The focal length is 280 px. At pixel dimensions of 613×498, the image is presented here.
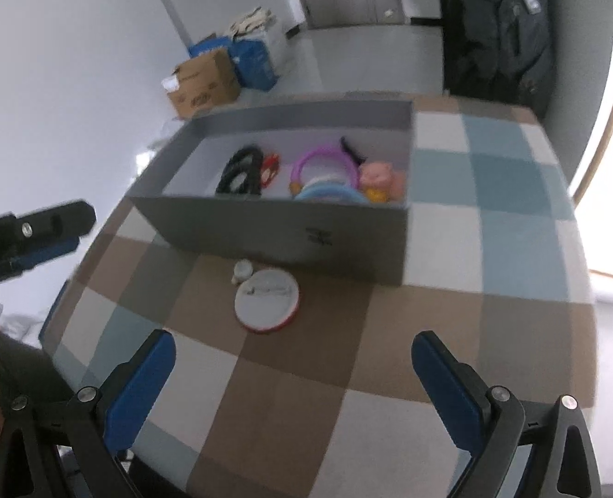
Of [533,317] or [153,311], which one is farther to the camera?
[153,311]

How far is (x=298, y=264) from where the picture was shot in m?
0.168

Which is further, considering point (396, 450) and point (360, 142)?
point (360, 142)

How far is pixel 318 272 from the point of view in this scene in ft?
0.549

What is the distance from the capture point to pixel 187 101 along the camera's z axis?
995mm

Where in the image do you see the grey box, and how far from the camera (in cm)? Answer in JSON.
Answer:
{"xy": [288, 229], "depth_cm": 13.9}

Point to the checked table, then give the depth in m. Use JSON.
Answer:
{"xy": [518, 252], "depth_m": 0.142}

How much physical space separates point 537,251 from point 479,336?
0.073m

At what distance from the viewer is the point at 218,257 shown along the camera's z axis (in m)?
0.197

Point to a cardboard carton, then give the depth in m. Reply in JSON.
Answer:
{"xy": [205, 83], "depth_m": 0.940}

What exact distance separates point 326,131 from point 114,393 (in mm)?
197

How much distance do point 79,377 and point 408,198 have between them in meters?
0.265

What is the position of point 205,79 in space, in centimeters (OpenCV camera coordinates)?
(-39.0, -67.1, 92.8)

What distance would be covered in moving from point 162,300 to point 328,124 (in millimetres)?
175

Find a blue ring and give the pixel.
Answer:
[329, 194]

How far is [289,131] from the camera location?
0.204m

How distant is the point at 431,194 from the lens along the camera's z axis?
184 mm

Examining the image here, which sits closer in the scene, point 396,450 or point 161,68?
point 396,450

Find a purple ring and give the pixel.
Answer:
(325, 162)

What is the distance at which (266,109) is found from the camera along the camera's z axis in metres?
0.192

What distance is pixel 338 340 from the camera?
0.144m

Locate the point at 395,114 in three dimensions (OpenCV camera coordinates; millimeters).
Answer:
(58, -87, 163)
